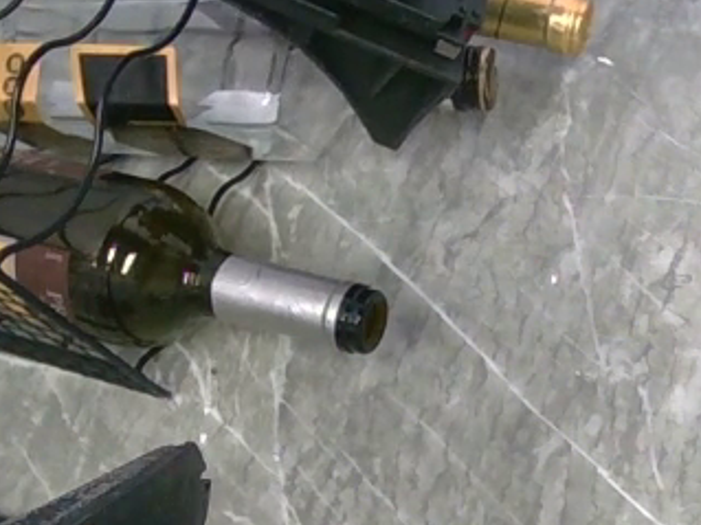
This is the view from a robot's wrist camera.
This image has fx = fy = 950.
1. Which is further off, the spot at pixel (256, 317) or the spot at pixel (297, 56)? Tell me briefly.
the spot at pixel (297, 56)
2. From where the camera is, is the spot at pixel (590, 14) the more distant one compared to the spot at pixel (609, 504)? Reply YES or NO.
YES.
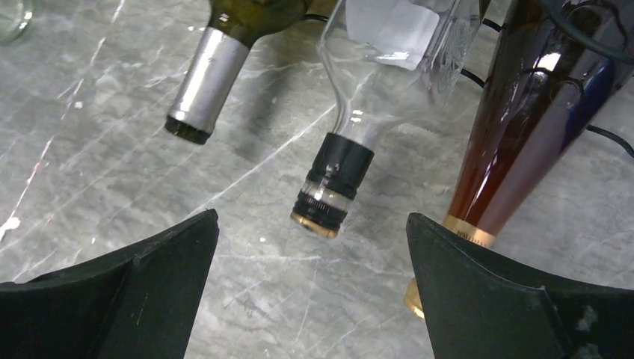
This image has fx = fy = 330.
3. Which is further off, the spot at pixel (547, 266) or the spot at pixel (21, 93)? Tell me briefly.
the spot at pixel (21, 93)
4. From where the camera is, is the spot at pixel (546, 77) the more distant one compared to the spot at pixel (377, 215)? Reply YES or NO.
NO.
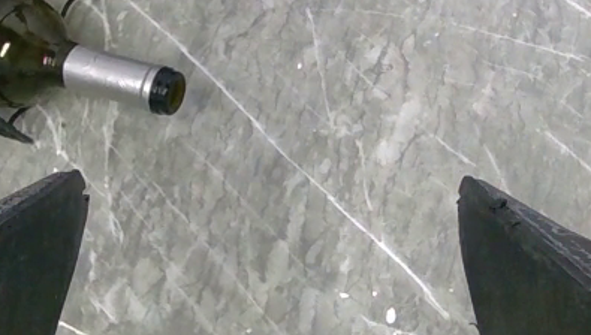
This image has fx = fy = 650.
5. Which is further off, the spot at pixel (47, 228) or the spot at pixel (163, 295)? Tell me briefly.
the spot at pixel (163, 295)
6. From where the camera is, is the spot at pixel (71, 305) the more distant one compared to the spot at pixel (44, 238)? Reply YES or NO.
YES.
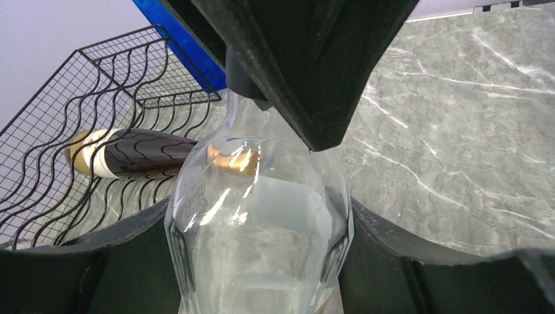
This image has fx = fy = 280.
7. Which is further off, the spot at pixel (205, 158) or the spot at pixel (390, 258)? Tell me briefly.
the spot at pixel (205, 158)
